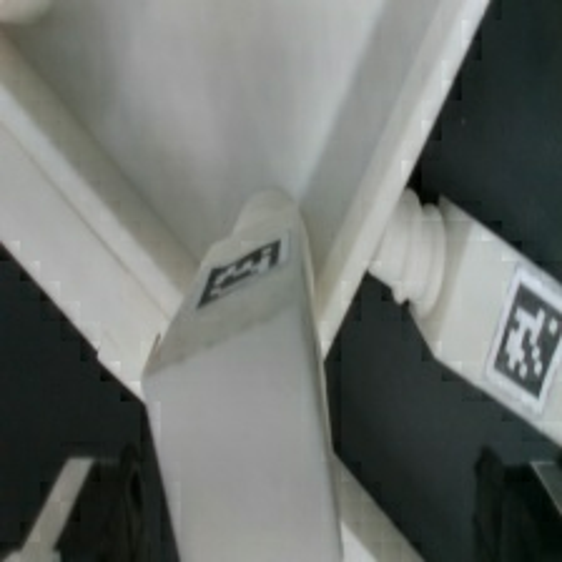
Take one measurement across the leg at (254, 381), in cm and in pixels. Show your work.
Physical span ≈ 3.3 cm
Edges: (144, 394), (321, 374)
Apparent span = √((321 − 144)² + (394 − 374)²) = 178 px
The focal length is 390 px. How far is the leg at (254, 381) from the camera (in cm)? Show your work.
Depth = focal length × physical span / apparent span = 390 × 3.3 / 178 = 7.2 cm
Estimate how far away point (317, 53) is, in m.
0.154
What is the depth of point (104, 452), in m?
0.183
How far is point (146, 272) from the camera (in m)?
0.140
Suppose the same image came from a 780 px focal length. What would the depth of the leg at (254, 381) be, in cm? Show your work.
Depth = focal length × physical span / apparent span = 780 × 3.3 / 178 = 14.5 cm
